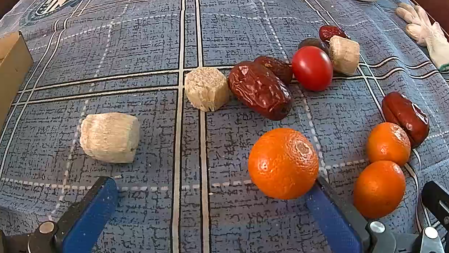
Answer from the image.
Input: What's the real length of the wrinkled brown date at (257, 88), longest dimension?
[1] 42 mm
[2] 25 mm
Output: [1] 42 mm
